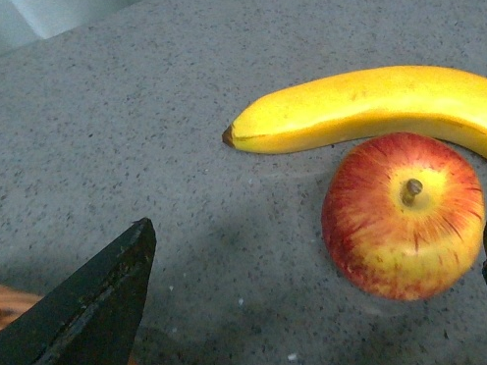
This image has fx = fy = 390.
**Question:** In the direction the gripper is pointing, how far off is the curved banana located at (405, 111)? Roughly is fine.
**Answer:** Approx. 0.12 m

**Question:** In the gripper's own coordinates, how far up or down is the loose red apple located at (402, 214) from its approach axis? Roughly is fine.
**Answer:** Down: 0.03 m

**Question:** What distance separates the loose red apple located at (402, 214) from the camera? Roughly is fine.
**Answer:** Approx. 0.15 m

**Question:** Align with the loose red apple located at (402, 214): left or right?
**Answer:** Right

